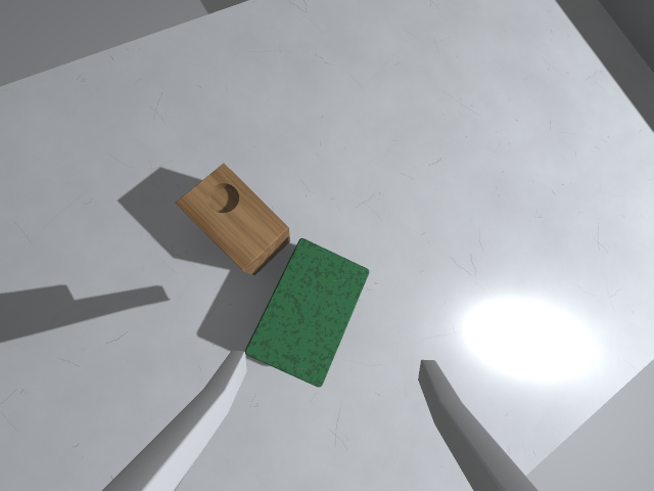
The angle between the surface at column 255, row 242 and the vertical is 90 degrees.
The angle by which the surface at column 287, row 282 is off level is 0 degrees.
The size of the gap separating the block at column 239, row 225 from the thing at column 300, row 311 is 0.9 cm.
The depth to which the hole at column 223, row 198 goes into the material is 0.7 cm.
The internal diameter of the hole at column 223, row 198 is 2.1 cm.
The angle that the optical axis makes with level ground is 78 degrees.
